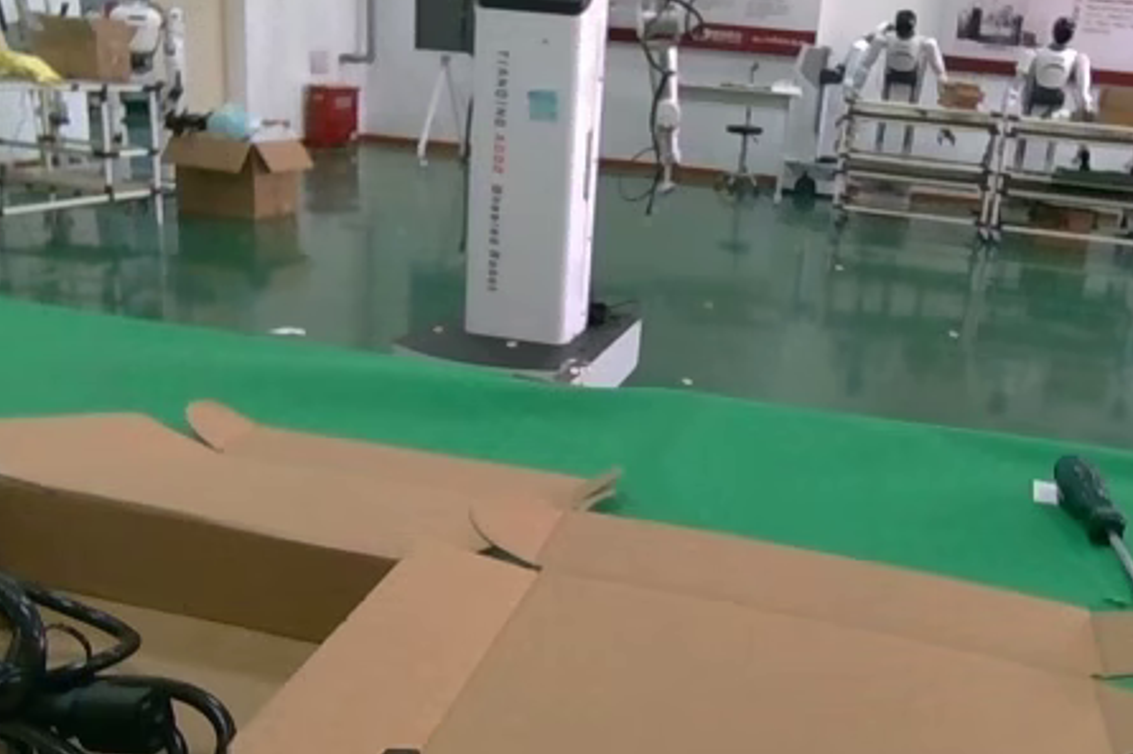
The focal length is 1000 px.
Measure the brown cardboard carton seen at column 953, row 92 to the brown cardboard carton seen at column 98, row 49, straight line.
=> Approx. 479.5 cm
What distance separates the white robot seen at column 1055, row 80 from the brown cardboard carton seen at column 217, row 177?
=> Approx. 498.6 cm
